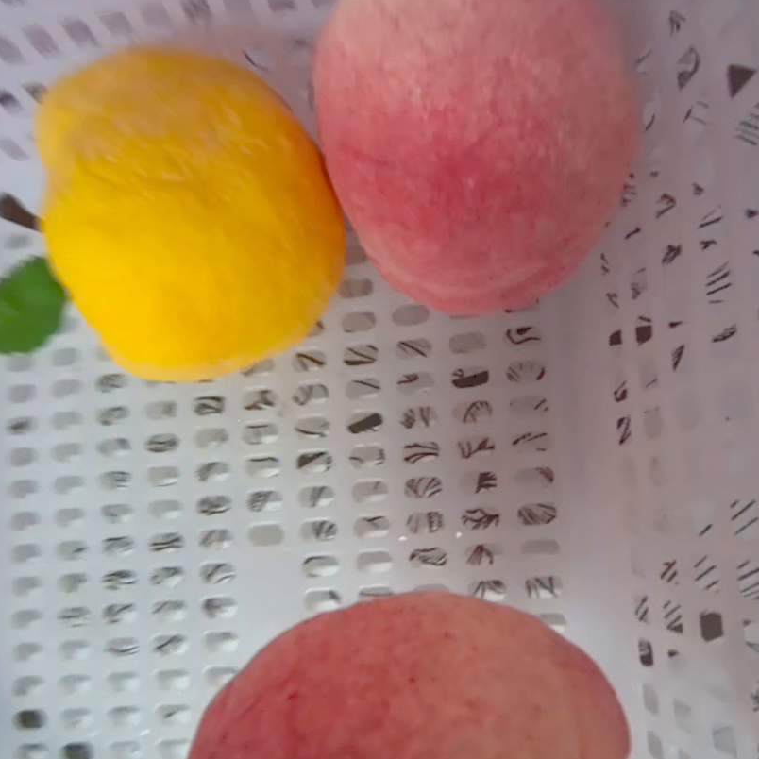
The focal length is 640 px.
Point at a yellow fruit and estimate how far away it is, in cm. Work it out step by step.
Location: (189, 209)
Endpoints: (48, 260), (320, 156)
Apparent size = √((320 - 48)² + (260 - 156)²) = 291 px
True size ≈ 6.1 cm
Depth = focal length × true size / apparent size = 640 × 6.1 / 291 = 13.4 cm
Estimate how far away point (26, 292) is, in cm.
14.6
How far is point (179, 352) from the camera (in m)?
0.145
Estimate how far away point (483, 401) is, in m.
0.188
